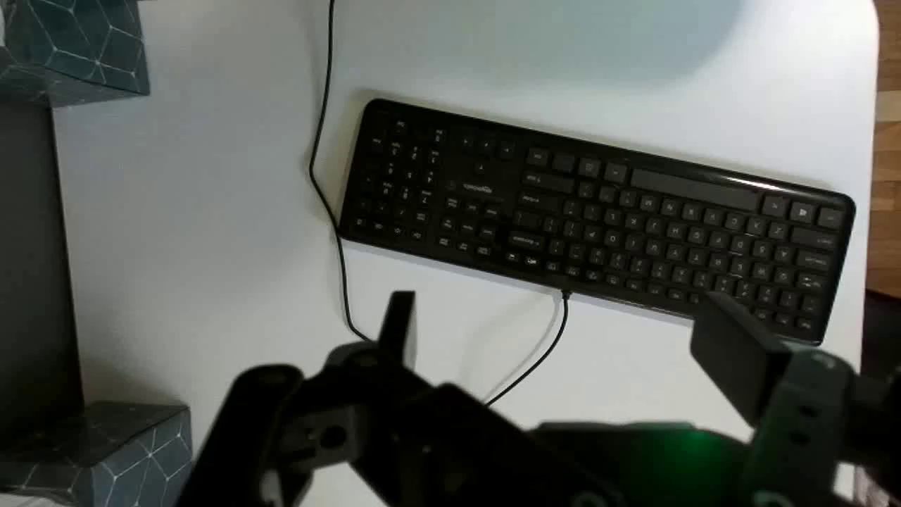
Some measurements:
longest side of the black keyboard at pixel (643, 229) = 45cm
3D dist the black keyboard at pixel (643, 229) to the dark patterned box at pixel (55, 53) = 51cm
